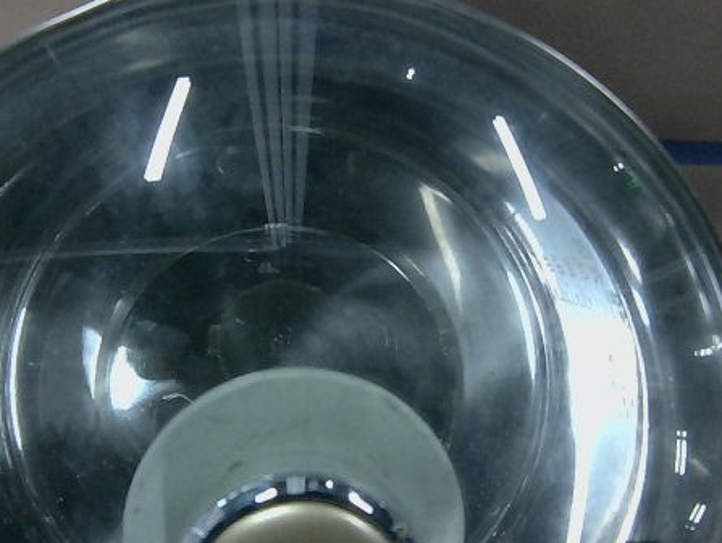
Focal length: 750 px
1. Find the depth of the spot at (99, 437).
approx. 0.245 m
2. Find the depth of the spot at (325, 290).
approx. 0.255 m
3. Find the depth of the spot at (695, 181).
approx. 0.323 m
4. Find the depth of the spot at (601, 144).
approx. 0.187 m
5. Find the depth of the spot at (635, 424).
approx. 0.216 m
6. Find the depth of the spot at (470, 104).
approx. 0.193 m
